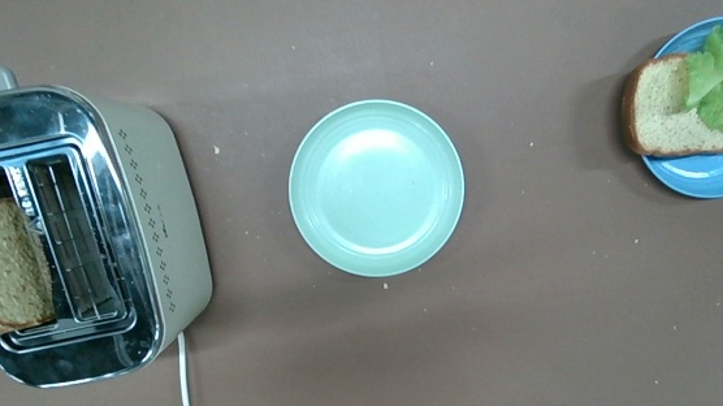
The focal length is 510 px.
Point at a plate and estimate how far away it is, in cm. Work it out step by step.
Pixel: (376, 181)
Opposite edges: (376, 100), (376, 276)
Span in pixels = 276 − 100 = 176 px
Actual span ≈ 19.9 cm
Distance from the camera = focal length × actual span ÷ span in pixels = 510 × 19.9 ÷ 176 = 57.7 cm
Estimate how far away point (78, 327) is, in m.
0.428
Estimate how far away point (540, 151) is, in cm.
59.3
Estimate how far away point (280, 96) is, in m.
0.570
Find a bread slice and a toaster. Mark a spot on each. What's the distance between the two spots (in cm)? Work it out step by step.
Bread slice: pixel (659, 129), depth ≈ 55.2 cm
Toaster: pixel (90, 167), depth ≈ 40.2 cm
Difference in the image plane ≈ 54.8 cm
Depth difference = 55.2 − 40.2 = 15.0 cm
Straight-line distance = √(difference in the image plane² + depth difference²) = √(54.8² + 15.0²) = 56.8 cm
